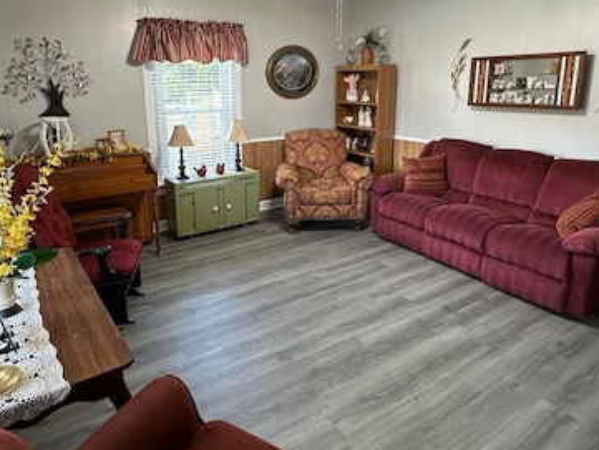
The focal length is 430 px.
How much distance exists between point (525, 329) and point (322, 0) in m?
3.95

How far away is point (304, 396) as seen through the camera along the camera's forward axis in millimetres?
2266

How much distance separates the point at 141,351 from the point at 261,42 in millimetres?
3358

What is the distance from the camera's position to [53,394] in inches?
50.1

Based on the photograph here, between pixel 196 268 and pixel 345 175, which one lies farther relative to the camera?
pixel 345 175

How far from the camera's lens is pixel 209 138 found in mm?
4472

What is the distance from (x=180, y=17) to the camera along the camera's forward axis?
3.90 metres

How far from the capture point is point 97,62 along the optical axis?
3.61 metres

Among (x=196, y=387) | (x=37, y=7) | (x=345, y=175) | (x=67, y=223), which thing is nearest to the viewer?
(x=196, y=387)

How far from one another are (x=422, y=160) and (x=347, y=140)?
4.00ft

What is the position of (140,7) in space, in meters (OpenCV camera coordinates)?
(-1.47, -2.01, 3.68)

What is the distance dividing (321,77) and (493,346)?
11.5ft

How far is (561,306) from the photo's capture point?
297cm

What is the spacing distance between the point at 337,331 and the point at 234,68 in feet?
9.65

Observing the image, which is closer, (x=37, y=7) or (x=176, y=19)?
(x=37, y=7)

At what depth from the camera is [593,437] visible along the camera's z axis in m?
2.08

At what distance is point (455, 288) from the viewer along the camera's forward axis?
3379 millimetres

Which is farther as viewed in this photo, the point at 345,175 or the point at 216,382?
the point at 345,175

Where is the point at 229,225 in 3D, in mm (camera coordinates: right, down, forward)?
(-739, -26, 4466)

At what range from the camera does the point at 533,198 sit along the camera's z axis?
11.9ft

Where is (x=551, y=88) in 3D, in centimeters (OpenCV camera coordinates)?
(204, -113, 353)

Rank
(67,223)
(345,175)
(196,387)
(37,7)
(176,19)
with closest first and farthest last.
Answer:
(196,387) < (67,223) < (37,7) < (176,19) < (345,175)

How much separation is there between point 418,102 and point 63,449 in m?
4.20
